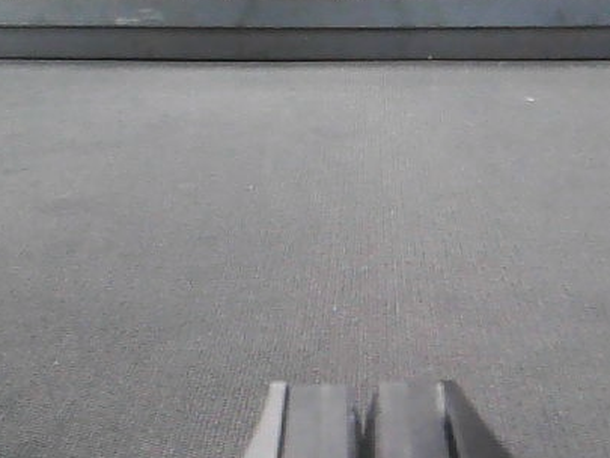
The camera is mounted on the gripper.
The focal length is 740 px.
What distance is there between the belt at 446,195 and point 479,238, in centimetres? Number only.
7.4
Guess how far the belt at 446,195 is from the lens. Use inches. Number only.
21.4
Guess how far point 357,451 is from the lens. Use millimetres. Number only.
95
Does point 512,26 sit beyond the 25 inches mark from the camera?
Yes.
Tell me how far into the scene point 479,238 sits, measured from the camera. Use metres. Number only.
0.478
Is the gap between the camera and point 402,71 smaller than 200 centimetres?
Yes.
